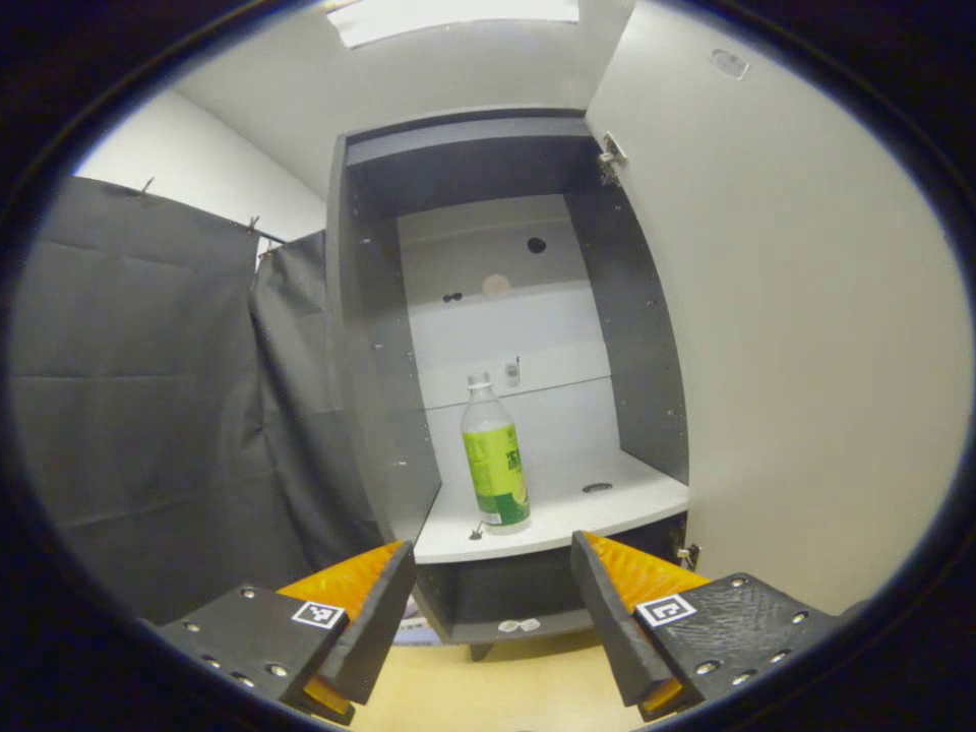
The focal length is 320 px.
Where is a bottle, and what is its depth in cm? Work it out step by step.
Pixel: (488, 430)
Edges: (467, 454), (518, 444)
Apparent size = √((518 - 467)² + (454 - 444)²) = 52 px
Physical size ≈ 6.2 cm
Distance from the camera = focal length · physical size / apparent size = 320 · 6.2 / 52 = 38.2 cm
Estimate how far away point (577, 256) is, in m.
0.633
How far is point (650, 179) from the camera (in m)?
0.280
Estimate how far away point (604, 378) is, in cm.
62.7
